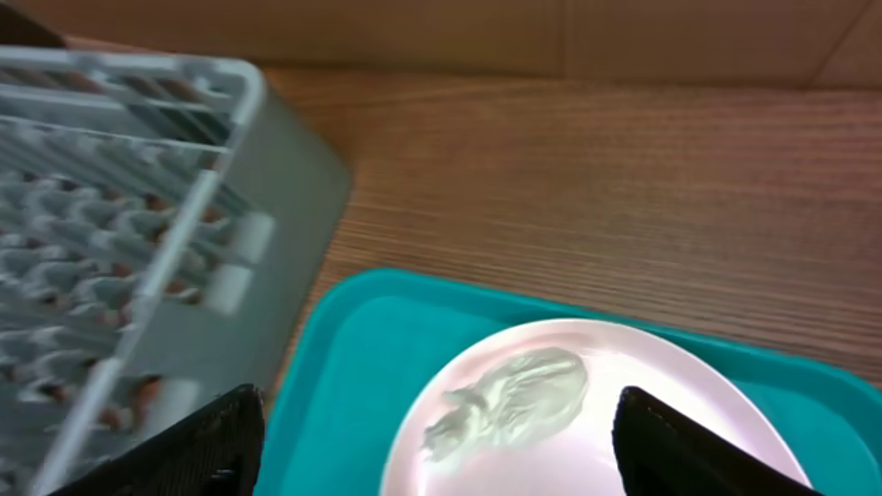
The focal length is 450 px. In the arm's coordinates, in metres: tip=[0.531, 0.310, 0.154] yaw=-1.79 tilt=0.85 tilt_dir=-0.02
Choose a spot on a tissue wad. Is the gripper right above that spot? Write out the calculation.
Tissue wad: pixel (510, 401)
Where the gripper would land: (501, 425)
Offset right in the image ≈ 0.005 m
Offset up in the image ≈ 0.010 m
Image right, in the arm's axes = (cos(yaw), sin(yaw)) = (cos(-1.79), sin(-1.79)) = (-0.217, -0.976)
Image up, in the arm's axes = (-sin(yaw), cos(yaw)) = (0.976, -0.217)
Move = offset right · image right + offset up · image up = 0.005 · (-0.217, -0.976) + 0.010 · (0.976, -0.217) = (0.009, -0.007) m
New position = tip + move = (0.531, 0.310) + (0.009, -0.007) = (0.540, 0.303) m
Distance to move = √(0.009² + (-0.007)²) = 0.011 m
Lined up (within 0.02 m)? 0.011 < 0.02, so yes
